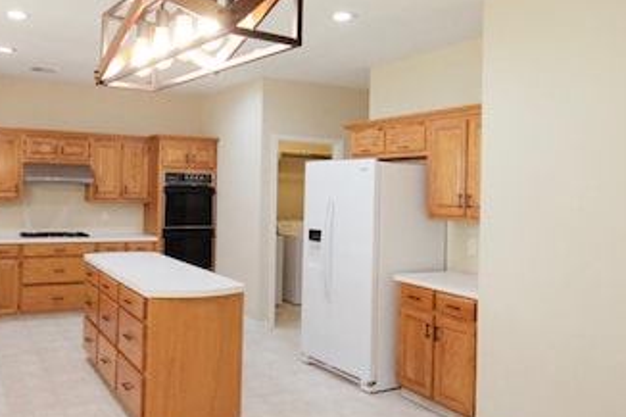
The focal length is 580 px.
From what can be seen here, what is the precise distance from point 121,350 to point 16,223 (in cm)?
363

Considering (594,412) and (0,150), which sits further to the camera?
(0,150)

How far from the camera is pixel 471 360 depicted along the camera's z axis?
12.9ft

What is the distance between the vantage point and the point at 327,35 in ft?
14.9

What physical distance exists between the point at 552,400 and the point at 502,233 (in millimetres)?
945

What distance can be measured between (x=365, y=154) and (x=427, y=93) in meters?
0.75

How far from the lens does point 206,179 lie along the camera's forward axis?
7.03 m

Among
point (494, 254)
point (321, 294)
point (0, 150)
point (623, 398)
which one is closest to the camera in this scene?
point (623, 398)

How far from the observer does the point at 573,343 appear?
3280 mm

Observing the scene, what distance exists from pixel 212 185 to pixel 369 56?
2.76 metres

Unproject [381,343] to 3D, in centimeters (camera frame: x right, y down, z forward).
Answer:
(50, 102, 458)

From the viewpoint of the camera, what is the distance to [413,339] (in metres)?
4.39

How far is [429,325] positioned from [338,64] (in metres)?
2.64

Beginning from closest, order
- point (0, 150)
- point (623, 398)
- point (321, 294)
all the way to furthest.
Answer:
point (623, 398)
point (321, 294)
point (0, 150)

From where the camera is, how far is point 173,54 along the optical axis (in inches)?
73.0

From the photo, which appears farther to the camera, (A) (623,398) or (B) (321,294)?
(B) (321,294)

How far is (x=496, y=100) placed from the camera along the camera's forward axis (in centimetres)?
366

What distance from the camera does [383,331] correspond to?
4.59 meters

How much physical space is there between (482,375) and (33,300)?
188 inches

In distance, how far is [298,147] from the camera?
7016mm

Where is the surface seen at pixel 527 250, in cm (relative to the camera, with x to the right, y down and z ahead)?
(121, 23, 350)

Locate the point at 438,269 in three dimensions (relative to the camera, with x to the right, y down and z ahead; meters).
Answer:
(0.99, 0.49, 4.86)

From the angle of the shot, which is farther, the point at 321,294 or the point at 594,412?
the point at 321,294
